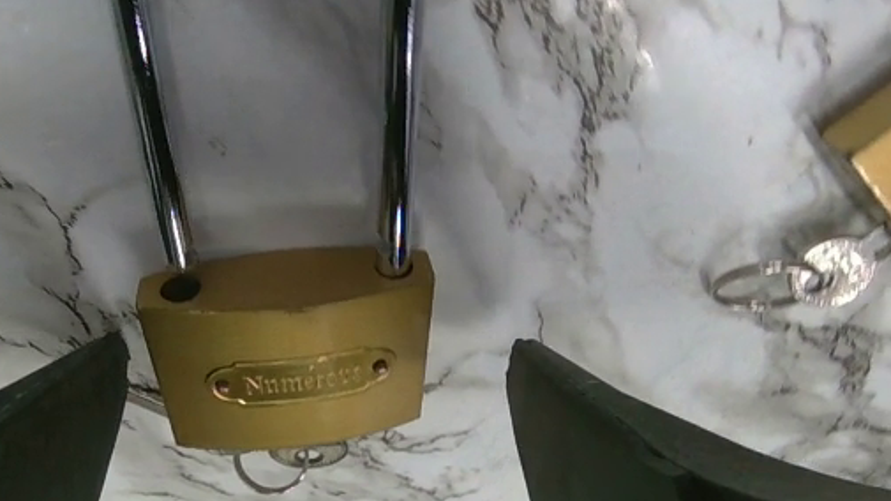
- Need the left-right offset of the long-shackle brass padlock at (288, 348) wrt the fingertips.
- Left 0.5cm
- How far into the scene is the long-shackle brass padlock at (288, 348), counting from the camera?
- 13.3cm
